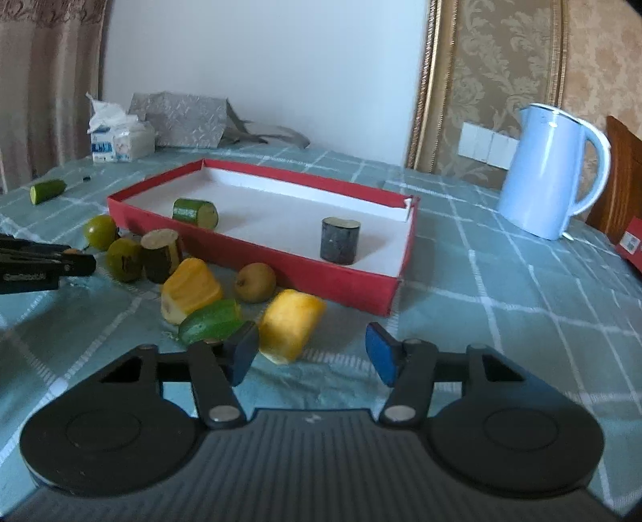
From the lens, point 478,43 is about 53 cm away.
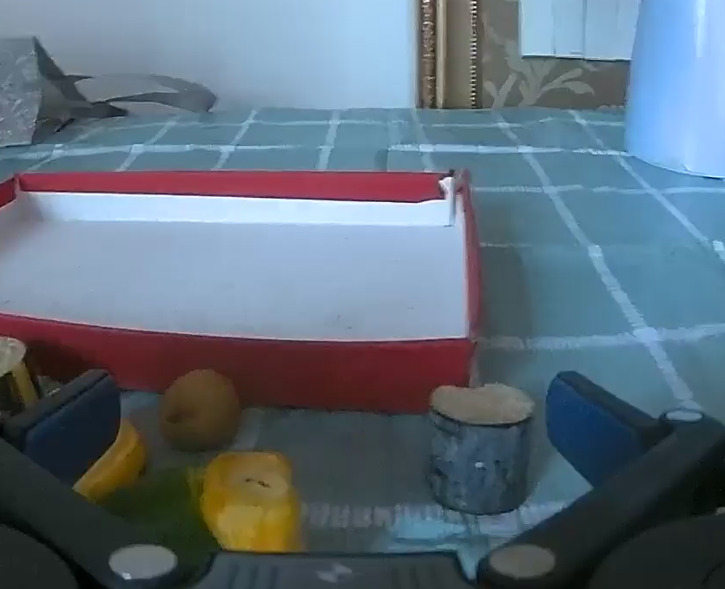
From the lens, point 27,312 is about 31 cm away.
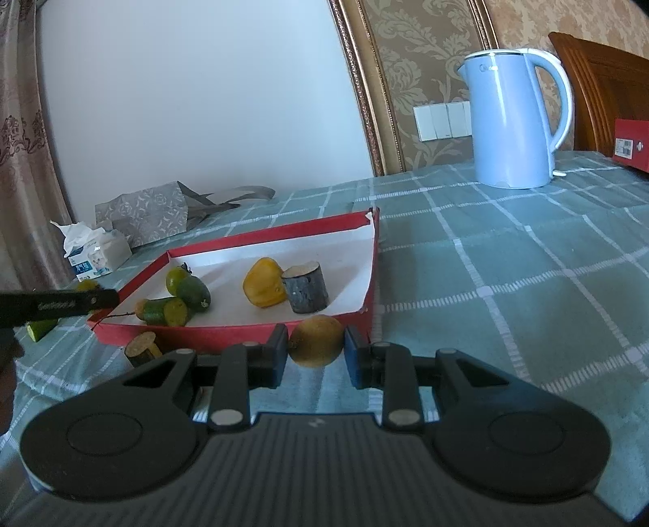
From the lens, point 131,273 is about 50 cm away.
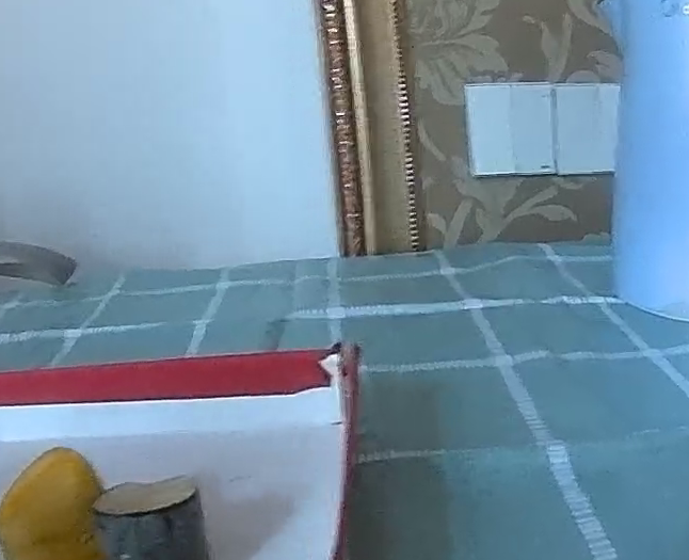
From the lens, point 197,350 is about 48 cm away.
